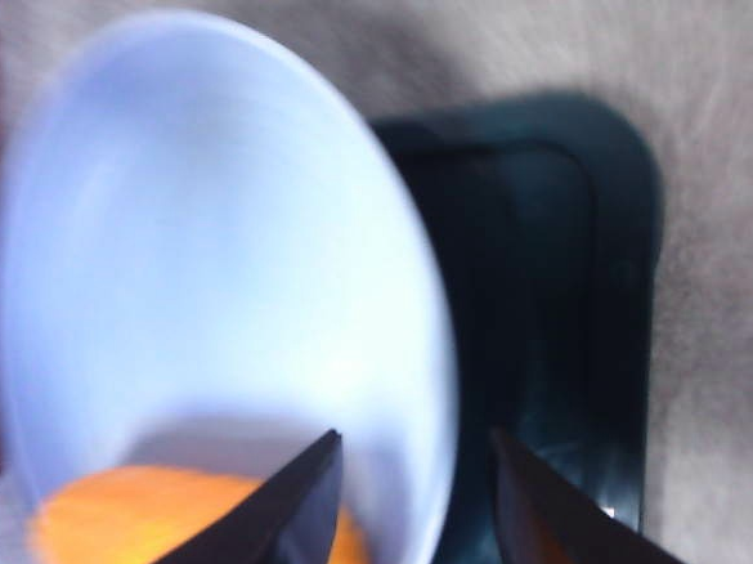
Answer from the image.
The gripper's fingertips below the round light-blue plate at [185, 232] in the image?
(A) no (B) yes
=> B
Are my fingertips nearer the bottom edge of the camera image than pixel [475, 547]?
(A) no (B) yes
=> A
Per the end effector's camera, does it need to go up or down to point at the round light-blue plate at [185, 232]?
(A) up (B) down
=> A
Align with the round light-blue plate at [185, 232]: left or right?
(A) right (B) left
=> B
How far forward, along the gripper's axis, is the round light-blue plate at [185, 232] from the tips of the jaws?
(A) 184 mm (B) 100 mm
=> B
